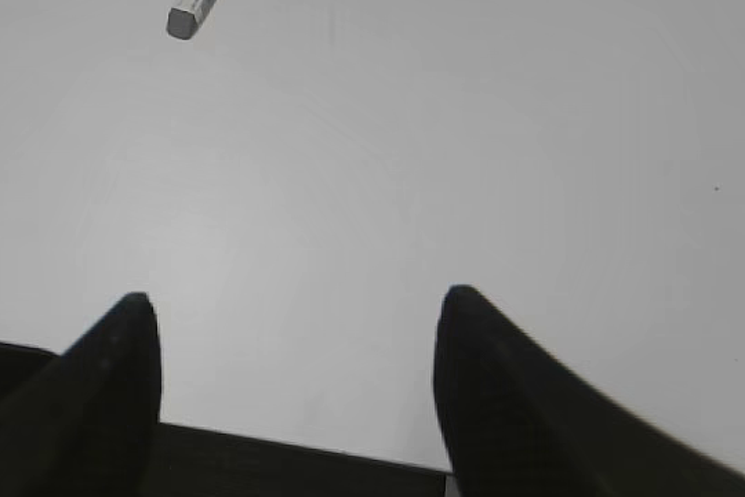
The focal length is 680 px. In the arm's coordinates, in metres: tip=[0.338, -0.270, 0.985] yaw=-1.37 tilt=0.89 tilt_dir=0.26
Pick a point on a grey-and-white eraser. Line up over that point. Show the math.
Grey-and-white eraser: at (191, 8)
Spot straight below the gripper: (326, 462)
Offset right in the picture ≈ -0.073 m
Offset up in the picture ≈ 0.253 m
Picture right, in the arm's axes = (cos(yaw), sin(yaw)) = (cos(-1.37), sin(-1.37)) = (0.199, -0.980)
Picture up, in the arm's axes = (-sin(yaw), cos(yaw)) = (0.980, 0.199)
Move = offset right × picture right + offset up × picture up = -0.073 × (0.199, -0.980) + 0.253 × (0.980, 0.199) = (0.233, 0.122) m
Goal = tip + move = (0.338, -0.270) + (0.233, 0.122) = (0.571, -0.148) m
Length of the move = √(0.233² + 0.122²) = 0.263 m
Lined up already (within 0.02 m)? 0.263 ≥ 0.02, so no
